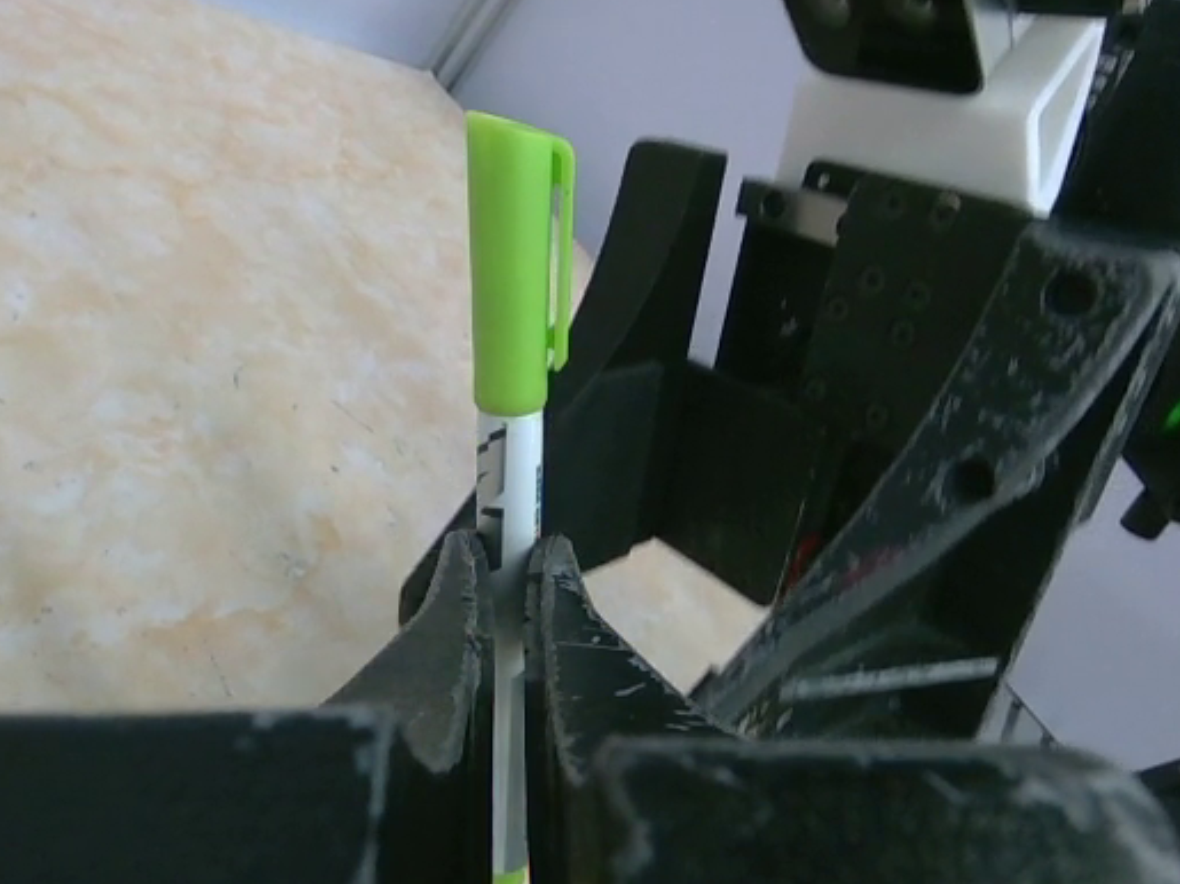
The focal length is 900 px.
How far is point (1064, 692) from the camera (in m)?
0.653
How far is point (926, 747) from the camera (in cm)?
3.4
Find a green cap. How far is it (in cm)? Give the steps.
Pixel: (523, 166)
Edge pixels: (521, 124), (521, 415)
Span in pixels = 415 - 124 = 291 px
Actual span ≈ 4.0 cm
Depth = focal length · actual span / span in pixels = 900 · 4.0 / 291 = 12.4 cm
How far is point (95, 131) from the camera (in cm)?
44.4
